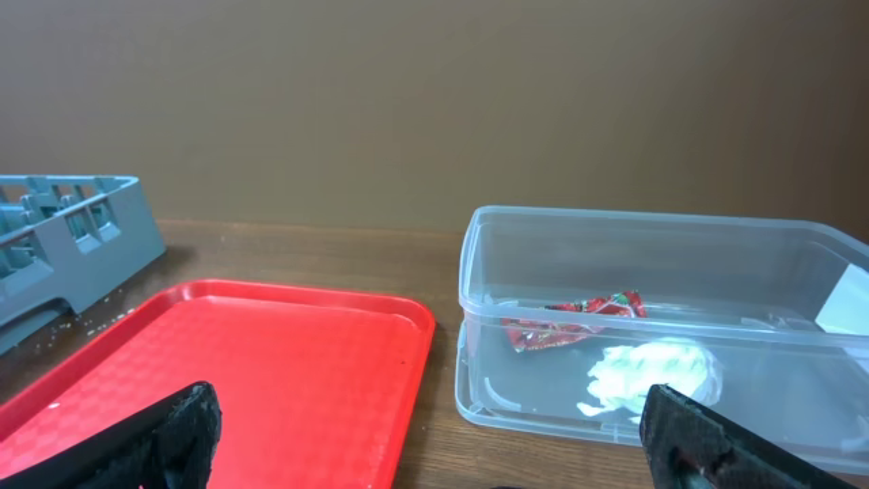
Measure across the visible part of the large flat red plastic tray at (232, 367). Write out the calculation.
Physical size: about 30.8 cm
Opposite edges: (44, 375), (417, 394)
Apparent size = sqrt((417 - 44)^2 + (394 - 375)^2) = 373 px
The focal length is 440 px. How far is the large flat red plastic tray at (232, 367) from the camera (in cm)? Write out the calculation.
Depth = focal length * physical size / apparent size = 440 * 30.8 / 373 = 36.3 cm
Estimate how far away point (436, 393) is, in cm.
35.5
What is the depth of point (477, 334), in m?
0.295
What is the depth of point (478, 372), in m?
0.341
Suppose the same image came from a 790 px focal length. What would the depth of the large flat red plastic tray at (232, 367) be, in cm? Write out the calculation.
Depth = focal length * physical size / apparent size = 790 * 30.8 / 373 = 65.2 cm
